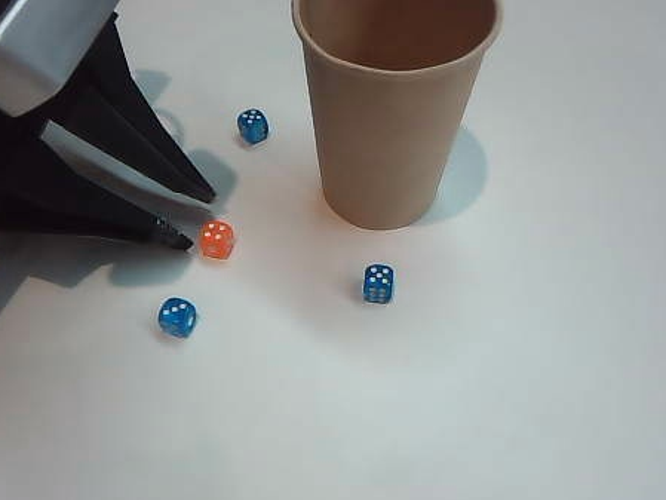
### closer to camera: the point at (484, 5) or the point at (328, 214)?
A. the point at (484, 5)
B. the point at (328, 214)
A

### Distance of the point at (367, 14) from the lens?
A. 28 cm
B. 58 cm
A

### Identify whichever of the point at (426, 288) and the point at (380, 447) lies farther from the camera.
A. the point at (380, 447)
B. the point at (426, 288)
B

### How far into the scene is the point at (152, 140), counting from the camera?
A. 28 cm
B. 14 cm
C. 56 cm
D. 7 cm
A

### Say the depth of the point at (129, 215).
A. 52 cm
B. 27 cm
B

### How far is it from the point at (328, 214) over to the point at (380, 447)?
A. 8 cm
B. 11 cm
B

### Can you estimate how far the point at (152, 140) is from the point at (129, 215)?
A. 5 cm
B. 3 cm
B

